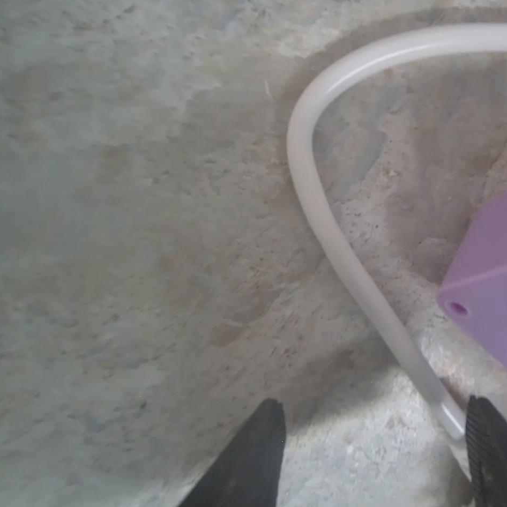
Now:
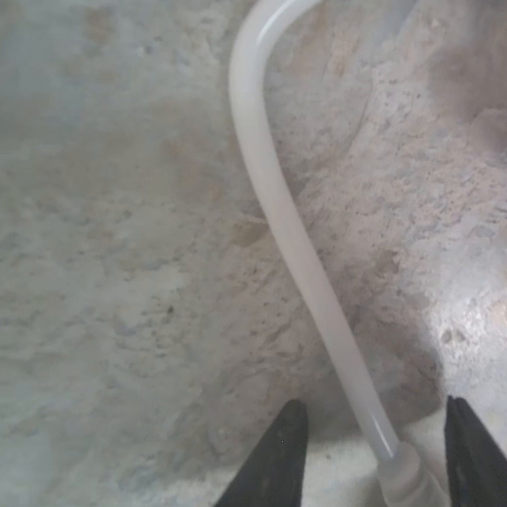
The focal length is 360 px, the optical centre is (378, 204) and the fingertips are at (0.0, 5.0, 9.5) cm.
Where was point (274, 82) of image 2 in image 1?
[261, 211]
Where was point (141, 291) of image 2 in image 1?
[117, 388]
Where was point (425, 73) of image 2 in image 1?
[383, 209]
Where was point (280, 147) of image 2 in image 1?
[261, 263]
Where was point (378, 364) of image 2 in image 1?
[330, 450]
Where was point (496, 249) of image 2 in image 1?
[433, 348]
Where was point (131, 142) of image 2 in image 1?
[128, 255]
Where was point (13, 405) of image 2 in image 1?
out of view
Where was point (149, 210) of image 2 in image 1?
[137, 314]
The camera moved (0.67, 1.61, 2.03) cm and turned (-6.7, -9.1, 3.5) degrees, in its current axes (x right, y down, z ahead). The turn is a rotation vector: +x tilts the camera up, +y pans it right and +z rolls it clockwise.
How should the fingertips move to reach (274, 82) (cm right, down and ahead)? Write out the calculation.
Match in image 1: (261, 211)
Lens distortion: small, but non-square pixels can throw off triangulation
Depth ≈ 7.7 cm
Right of the camera ≈ -2.2 cm
Down from the camera ≈ -2.4 cm
From the fingertips = (right, down, depth) - fingertips = (-2.2, -2.4, 7.7) - (0.0, 5.0, 9.5) = (-2.2, -7.4, -1.8) cm
Would closing now pinch that exact spot? no
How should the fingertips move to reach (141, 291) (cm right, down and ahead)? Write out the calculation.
Match in image 1: (117, 388)
Lens distortion: small
With the camera's turn undone = (117, 388) rotated by (6.7, 9.1, -3.5) degrees = (214, 336)
Shift in x = 214 - 141 = 73 px
Pixels from centre = 214 - 378 = -164 px
Depth = (focal length · move right - pixels from centre · move ahead) / shift = (360 · 0.67 - (-164) · 2.03) / 73 = (241.2 - (-332.92)) / 73 = 574.12 / 73 = 7.9 cm
Right of the camera ≈ -5.2 cm
Down from the camera ≈ 1.7 cm
From the fingertips = (right, down, depth) - fingertips = (-5.2, 1.7, 7.9) - (0.0, 5.0, 9.5) = (-5.2, -3.3, -1.6) cm
Would closing now pinch that exact spot? no
